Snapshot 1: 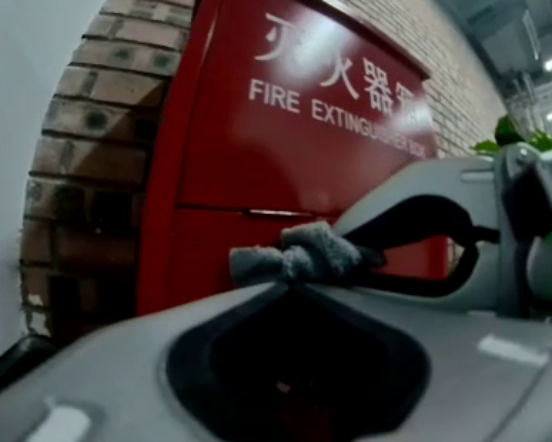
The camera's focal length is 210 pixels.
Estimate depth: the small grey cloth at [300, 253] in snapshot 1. 4.4 inches or so.
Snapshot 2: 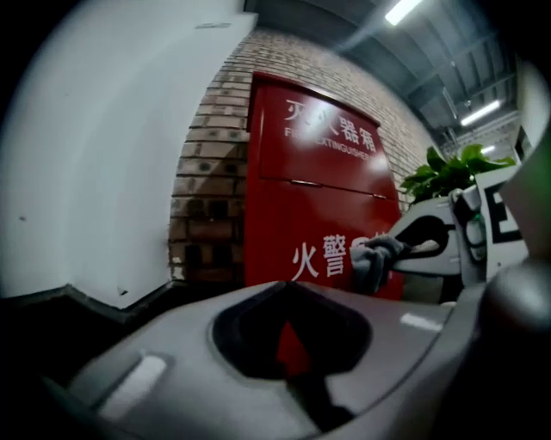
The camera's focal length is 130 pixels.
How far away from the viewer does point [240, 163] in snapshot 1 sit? The camera is 5.0 inches from point [240, 163] in snapshot 1.
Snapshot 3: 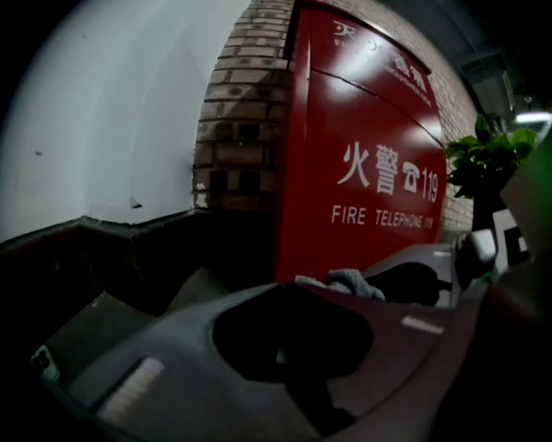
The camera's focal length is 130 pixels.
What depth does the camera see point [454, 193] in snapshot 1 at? Looks like 3.4 inches.
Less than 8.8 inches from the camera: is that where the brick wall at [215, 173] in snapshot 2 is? no
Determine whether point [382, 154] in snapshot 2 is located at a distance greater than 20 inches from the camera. no
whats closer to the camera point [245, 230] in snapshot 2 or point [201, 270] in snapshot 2 Point [245, 230] in snapshot 2 is nearer.
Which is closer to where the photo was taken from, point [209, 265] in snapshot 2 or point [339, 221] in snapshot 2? I'd say point [339, 221] in snapshot 2.
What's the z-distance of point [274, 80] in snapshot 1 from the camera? Depth: 5.4 inches.
